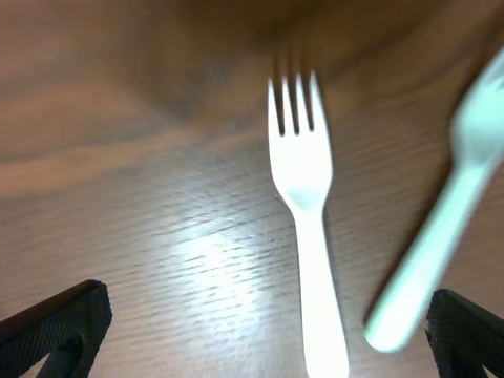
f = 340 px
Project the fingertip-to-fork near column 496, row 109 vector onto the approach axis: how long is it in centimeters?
6.4 cm
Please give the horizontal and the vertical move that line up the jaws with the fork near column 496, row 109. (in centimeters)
9.1 cm to the right / 4.3 cm up
